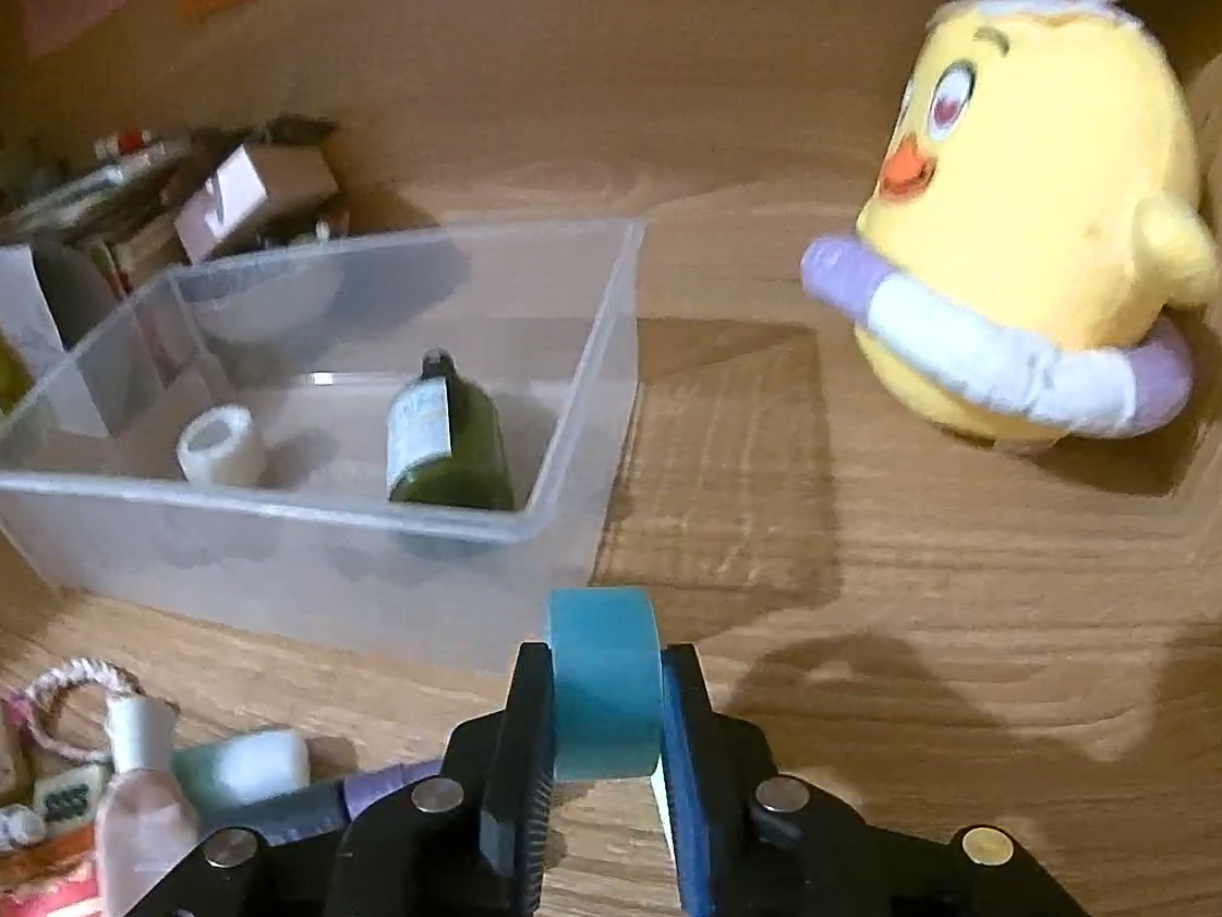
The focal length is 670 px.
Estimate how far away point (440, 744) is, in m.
0.181
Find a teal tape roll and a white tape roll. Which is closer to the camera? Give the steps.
Teal tape roll: at (608, 690), depth ≈ 11.1 cm
White tape roll: at (220, 449), depth ≈ 24.7 cm
Comparison: 11.1 < 24.7
Closer: teal tape roll
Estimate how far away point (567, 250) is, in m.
0.253
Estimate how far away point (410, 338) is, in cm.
29.7
